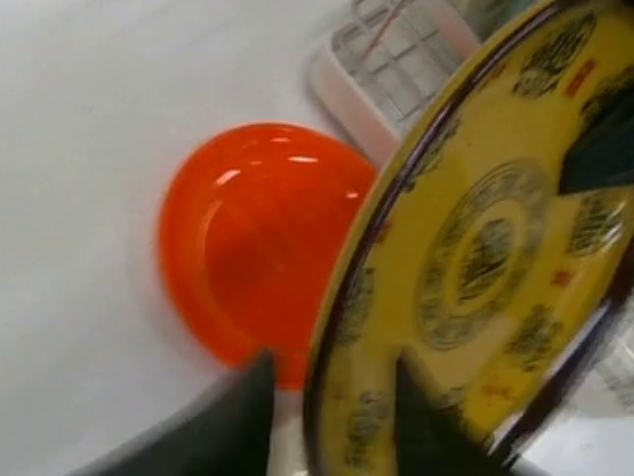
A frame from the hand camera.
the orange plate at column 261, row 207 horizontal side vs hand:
left
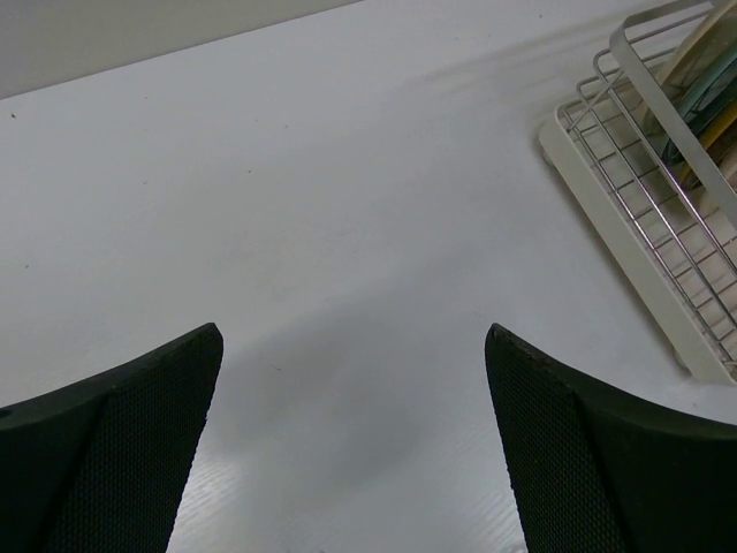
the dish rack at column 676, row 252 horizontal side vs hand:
right
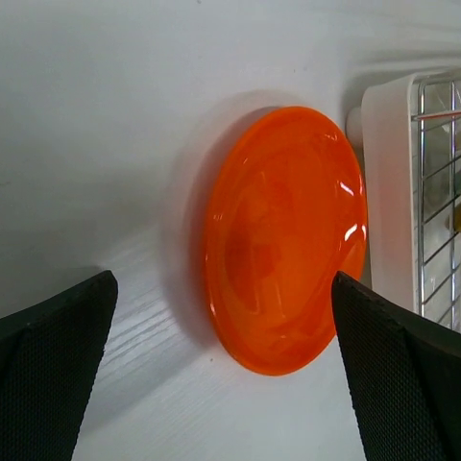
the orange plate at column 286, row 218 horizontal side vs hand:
right
